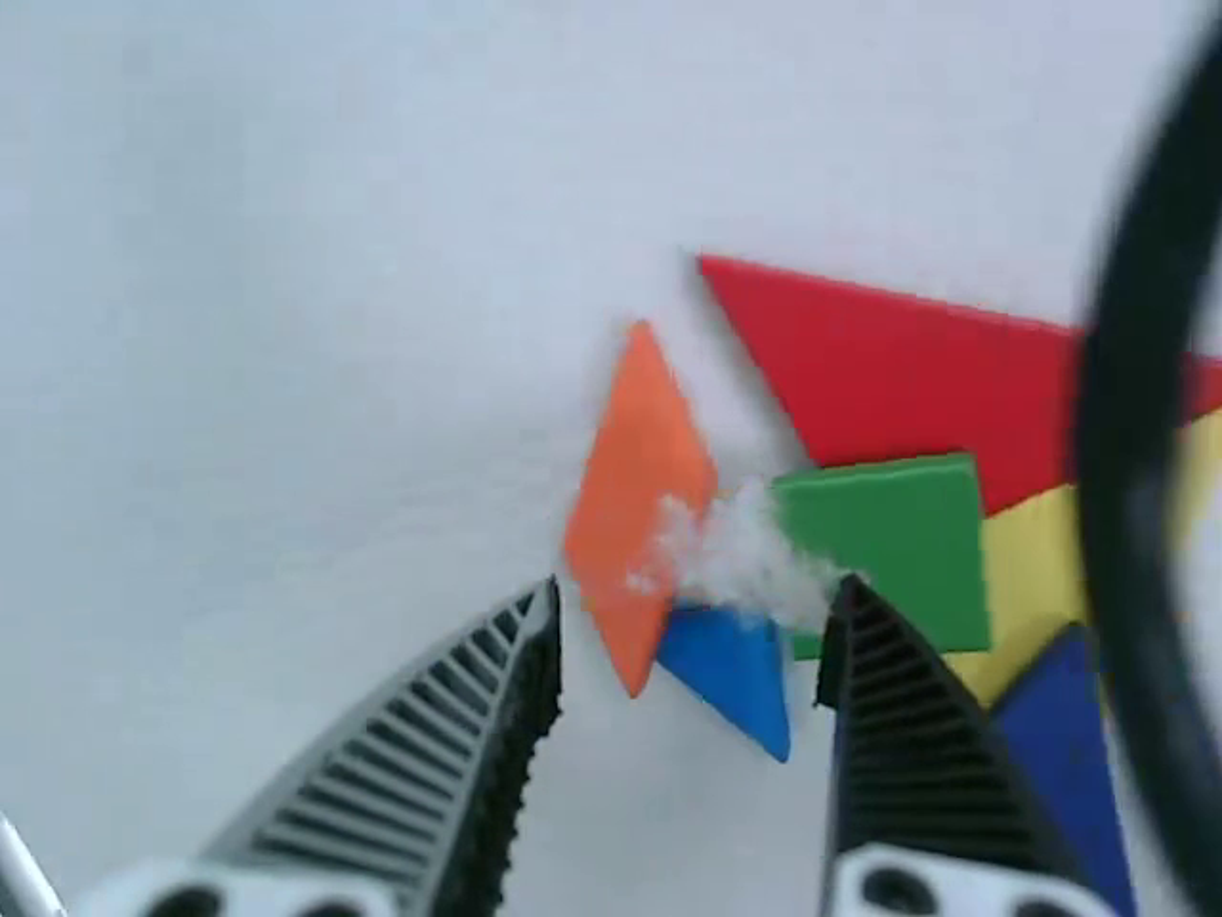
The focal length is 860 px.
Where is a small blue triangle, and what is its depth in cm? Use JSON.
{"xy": [736, 673], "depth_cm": 18.1}
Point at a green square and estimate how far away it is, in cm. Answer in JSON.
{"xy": [898, 545], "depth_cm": 15.5}
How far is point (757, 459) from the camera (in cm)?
17.3
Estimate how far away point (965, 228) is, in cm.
14.8
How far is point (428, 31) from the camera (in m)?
0.169
